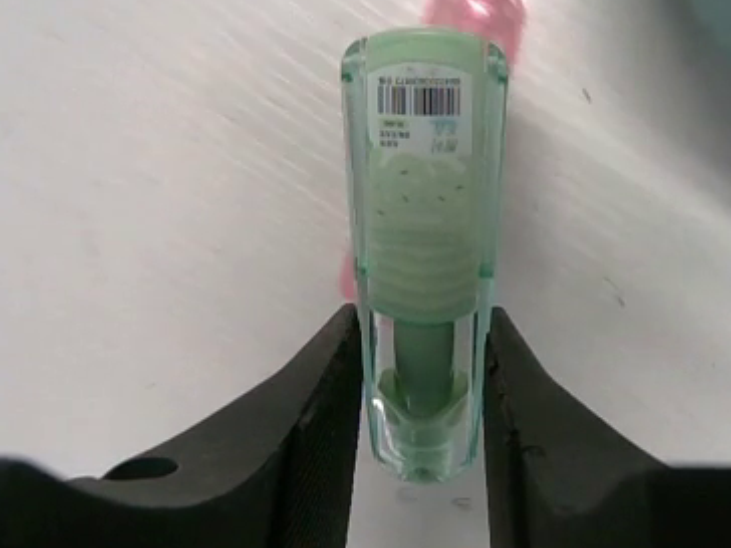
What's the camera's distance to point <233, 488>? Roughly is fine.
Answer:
7 cm.
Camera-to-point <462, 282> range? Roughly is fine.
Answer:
14 cm.
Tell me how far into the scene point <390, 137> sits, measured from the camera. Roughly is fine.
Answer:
13 cm.
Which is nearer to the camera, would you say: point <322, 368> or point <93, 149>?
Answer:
Point <322, 368>.
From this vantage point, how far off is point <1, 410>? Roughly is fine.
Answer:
25 cm.
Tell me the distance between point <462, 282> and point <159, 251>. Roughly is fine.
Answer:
11 cm.
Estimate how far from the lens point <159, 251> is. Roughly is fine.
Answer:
22 cm.
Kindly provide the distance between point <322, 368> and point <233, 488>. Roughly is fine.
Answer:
4 cm.
